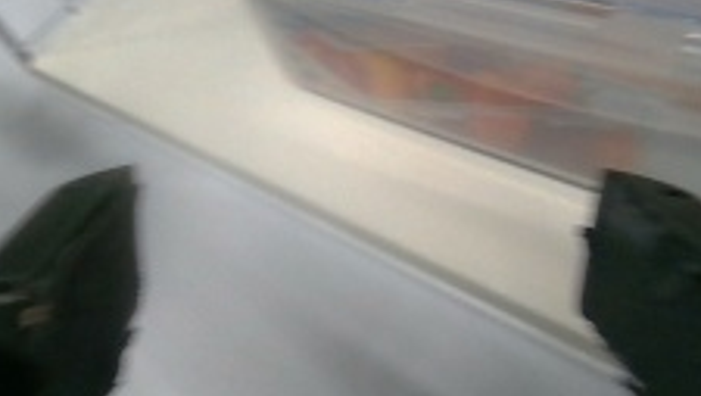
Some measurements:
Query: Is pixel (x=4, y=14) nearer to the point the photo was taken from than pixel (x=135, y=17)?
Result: No.
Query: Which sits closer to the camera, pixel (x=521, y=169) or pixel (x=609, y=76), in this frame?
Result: Pixel (x=609, y=76), by the look of it.
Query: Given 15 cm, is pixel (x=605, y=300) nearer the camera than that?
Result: Yes.
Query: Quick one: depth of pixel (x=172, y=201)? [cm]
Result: Its depth is about 21.5 cm.
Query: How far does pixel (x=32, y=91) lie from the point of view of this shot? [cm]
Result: Around 26.8 cm.
